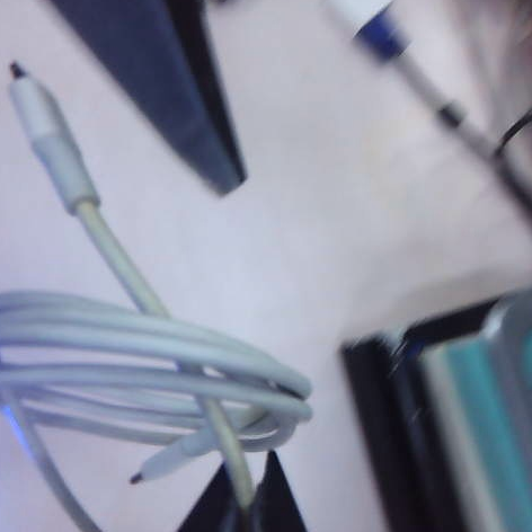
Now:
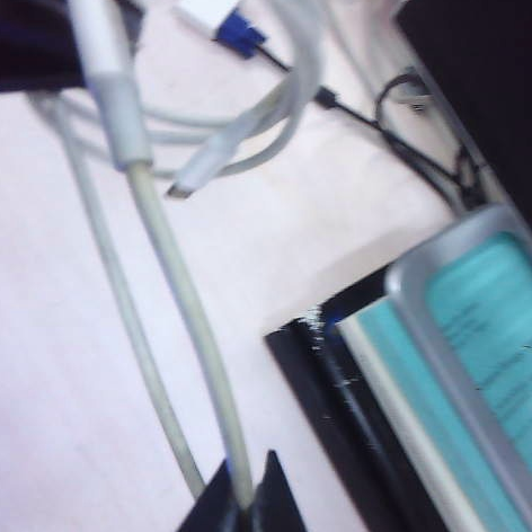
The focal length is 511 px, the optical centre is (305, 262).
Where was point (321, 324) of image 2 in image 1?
[401, 349]
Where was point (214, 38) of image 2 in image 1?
[355, 38]
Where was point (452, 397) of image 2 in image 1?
[529, 460]
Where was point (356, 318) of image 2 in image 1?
[443, 353]
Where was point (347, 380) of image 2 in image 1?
[416, 413]
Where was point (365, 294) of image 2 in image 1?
[453, 329]
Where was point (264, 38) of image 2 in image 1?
[402, 47]
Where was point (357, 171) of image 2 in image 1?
[466, 199]
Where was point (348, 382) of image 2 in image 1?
[416, 416]
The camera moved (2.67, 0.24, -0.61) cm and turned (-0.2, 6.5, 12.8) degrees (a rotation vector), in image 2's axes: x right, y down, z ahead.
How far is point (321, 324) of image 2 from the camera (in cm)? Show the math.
In image 1: (401, 349)
Lens distortion: small
Without the rotation = (401, 349) rotated by (0.2, -6.5, -12.8) degrees = (359, 329)
Disparity in x = 359 - 321 = 38 px
Pixels from centre = 359 - 305 = 54 px
Depth = (focal length * move right - pixels from centre * move ahead) / disparity = (511 * 2.67 - 54 * (-0.61)) / 38 = (1364.37 - (-32.94)) / 38 = 1397.31 / 38 = 36.8 cm
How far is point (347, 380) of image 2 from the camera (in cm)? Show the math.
In image 1: (416, 413)
Lens distortion: small
Without the rotation = (416, 413) rotated by (0.2, -6.5, -12.8) degrees = (386, 387)
Disparity in x = 386 - 347 = 39 px
Pixels from centre = 386 - 305 = 81 px
Depth = (focal length * move right - pixels from centre * move ahead) / disparity = (511 * 2.67 - 81 * (-0.61)) / 39 = (1364.37 - (-49.41)) / 39 = 1413.78 / 39 = 36.3 cm
